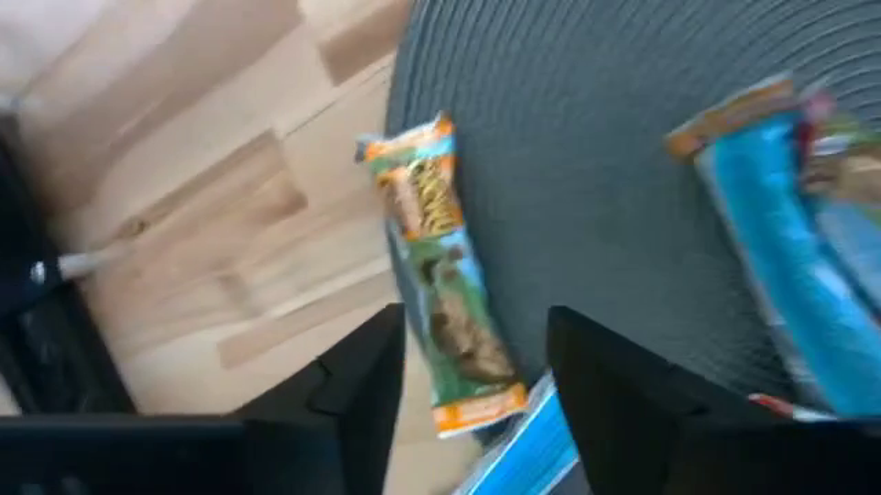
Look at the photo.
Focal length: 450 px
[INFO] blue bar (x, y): <782, 235>
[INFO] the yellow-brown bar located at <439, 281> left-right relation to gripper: left
